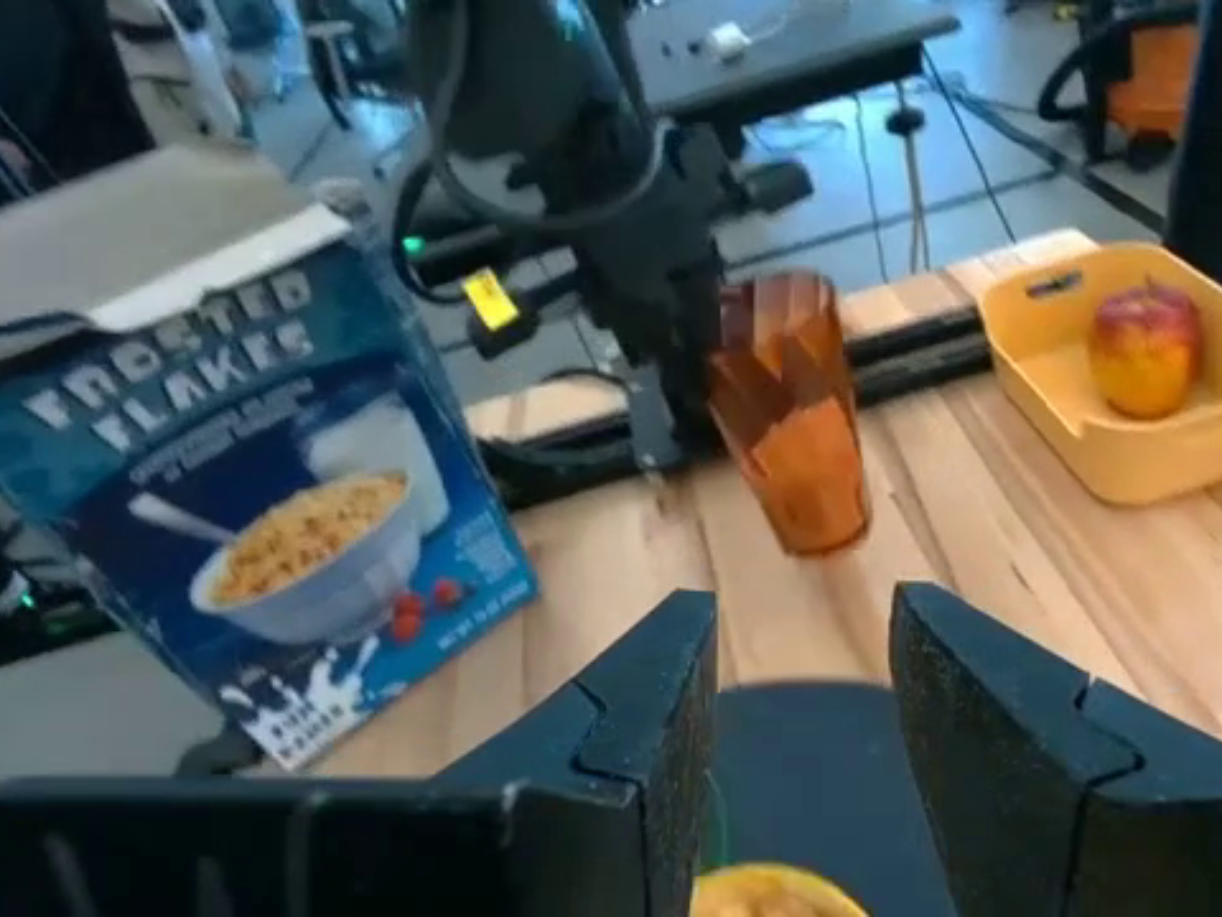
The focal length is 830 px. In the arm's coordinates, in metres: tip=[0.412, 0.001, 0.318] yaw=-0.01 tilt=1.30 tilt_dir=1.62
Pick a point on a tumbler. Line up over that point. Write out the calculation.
Tumbler: pixel (793, 419)
Where the gripper would land: below the picture
Gap right in the picture: about -0.018 m
Gap up in the picture: about 0.306 m
Picture right, in the arm's axes = (cos(yaw), sin(yaw)) = (cos(-0.01), sin(-0.01)) = (1.000, -0.010)
Picture up, in the arm's axes = (-sin(yaw), cos(yaw)) = (0.010, 1.000)
Move = gap right * picture right + gap up * picture up = -0.018 * (1.000, -0.010) + 0.306 * (0.010, 1.000) = (-0.015, 0.306) m
Target = tip + move = (0.412, 0.001) + (-0.015, 0.306) = (0.397, 0.307) m
Distance to move = sqrt((-0.015)^2 + 0.306^2) = 0.306 m
Lined up before the move (within 0.02 m)? 0.306 >= 0.02, so no
